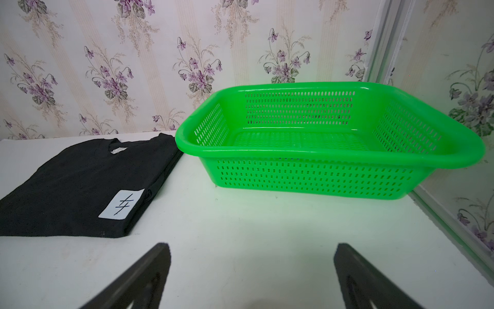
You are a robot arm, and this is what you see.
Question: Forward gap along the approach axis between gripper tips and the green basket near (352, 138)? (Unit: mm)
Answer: 294

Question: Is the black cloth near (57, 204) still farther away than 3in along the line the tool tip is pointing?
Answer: Yes

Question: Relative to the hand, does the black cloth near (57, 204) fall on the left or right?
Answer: left

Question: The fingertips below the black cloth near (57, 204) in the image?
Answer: Yes

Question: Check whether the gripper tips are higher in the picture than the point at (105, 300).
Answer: Yes

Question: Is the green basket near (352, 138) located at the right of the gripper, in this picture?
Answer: Yes

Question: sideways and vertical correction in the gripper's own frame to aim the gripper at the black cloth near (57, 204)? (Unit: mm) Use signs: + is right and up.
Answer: (-301, -99)

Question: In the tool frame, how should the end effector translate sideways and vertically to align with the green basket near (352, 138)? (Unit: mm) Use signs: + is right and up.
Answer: (226, -55)

